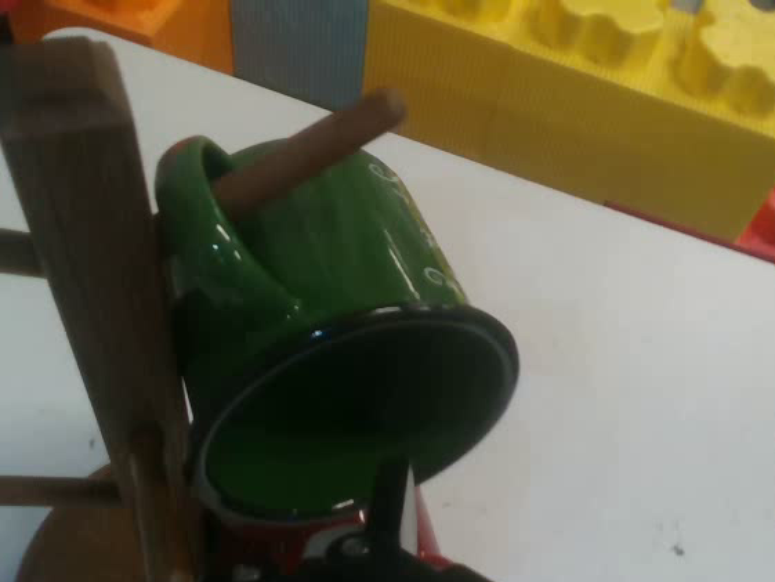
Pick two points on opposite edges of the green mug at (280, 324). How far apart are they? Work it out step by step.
True size: about 7.2 cm
Endpoints: (176, 337), (465, 302)
Size in the image = sqrt((465 - 176)^2 + (337 - 302)^2) = 291 px
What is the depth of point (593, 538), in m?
0.450
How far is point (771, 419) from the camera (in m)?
0.512
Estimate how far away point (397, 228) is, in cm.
21.5
